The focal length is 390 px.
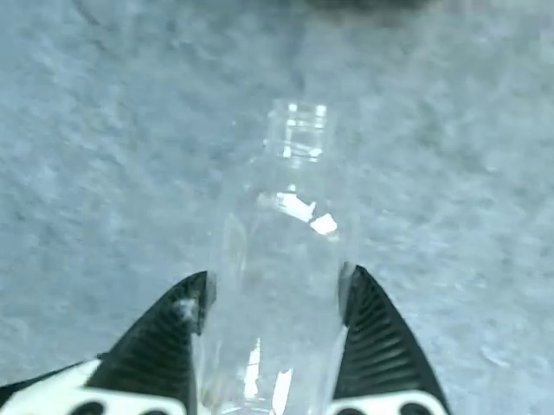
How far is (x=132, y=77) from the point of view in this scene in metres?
0.155

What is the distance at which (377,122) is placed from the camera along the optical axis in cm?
16.4

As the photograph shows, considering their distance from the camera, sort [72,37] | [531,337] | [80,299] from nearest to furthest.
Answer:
[72,37] → [80,299] → [531,337]

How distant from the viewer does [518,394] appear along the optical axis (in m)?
0.213

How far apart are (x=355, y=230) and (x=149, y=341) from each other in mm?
111

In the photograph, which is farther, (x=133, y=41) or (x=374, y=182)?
(x=374, y=182)

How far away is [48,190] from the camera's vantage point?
166 millimetres

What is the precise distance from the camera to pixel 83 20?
0.148 meters

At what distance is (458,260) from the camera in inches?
7.32

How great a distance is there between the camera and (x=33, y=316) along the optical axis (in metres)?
0.183

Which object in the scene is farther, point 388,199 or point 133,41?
point 388,199

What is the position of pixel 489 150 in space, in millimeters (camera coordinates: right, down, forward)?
(88, -25, 170)

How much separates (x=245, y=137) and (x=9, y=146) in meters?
0.097

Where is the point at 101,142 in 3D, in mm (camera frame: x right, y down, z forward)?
(-76, -27, 161)

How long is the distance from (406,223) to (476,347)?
0.081 m

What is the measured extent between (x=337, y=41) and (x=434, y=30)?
38 mm

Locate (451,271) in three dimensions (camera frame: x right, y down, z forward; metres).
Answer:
(0.079, 0.031, 0.188)

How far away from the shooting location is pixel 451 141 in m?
0.168

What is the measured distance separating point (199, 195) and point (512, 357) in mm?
181

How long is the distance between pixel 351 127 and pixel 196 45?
70mm

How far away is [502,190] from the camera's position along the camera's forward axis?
0.176 metres

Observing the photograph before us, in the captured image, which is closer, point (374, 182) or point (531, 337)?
point (374, 182)

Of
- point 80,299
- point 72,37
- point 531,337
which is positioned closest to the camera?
point 72,37
